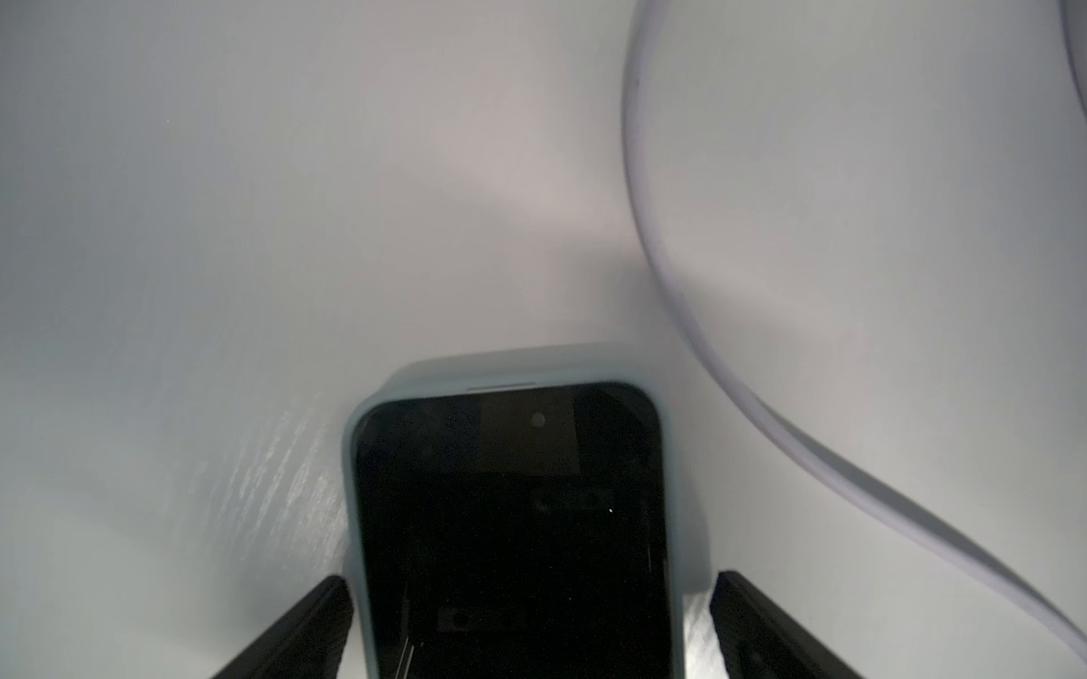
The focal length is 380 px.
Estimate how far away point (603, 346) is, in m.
0.092
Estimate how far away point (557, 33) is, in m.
0.086
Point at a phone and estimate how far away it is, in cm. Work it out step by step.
Location: (507, 484)
Opposite edges: (353, 541), (667, 525)
Apparent size = √((667 - 353)² + (541 - 525)²) = 314 px
Physical size ≈ 7.4 cm
Depth = focal length × physical size / apparent size = 380 × 7.4 / 314 = 9.0 cm
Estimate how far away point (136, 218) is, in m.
0.086
